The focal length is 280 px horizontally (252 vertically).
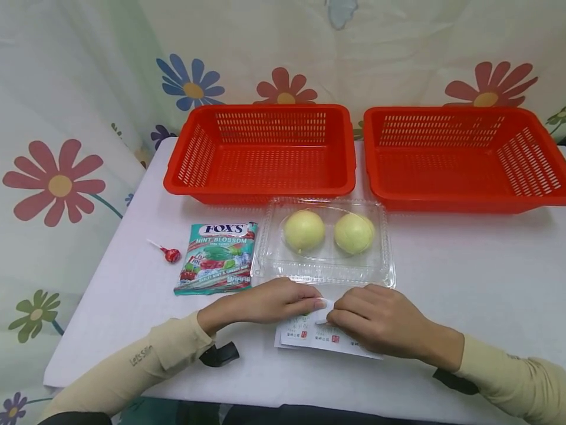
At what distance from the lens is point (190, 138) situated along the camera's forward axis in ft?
1.971

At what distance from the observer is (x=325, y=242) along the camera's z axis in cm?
53.4

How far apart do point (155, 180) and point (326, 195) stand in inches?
16.72

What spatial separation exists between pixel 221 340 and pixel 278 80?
0.571 metres

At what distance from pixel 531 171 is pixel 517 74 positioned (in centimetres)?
20.6

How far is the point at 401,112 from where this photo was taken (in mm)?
590

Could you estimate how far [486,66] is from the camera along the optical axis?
51.2 centimetres

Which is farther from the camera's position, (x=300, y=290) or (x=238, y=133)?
(x=238, y=133)

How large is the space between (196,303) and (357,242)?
0.304 metres

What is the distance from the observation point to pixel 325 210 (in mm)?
602

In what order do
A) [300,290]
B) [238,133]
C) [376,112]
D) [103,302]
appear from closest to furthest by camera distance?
[300,290]
[103,302]
[376,112]
[238,133]

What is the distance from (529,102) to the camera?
558 millimetres

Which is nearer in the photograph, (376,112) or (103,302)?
(103,302)

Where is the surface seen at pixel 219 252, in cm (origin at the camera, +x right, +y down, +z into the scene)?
(-11.5, 8.3, 52.4)

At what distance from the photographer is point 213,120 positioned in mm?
679

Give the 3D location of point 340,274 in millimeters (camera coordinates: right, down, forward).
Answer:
(103, 122, 491)

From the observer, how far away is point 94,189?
0.597m

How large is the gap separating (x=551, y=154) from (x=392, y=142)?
11.53 inches

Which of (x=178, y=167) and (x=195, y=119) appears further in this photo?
(x=195, y=119)

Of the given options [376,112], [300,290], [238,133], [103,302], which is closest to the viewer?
[300,290]

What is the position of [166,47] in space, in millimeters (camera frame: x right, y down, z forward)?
(-224, -353, 560)

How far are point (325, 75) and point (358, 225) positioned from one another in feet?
1.177

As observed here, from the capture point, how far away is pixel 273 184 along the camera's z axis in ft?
2.069
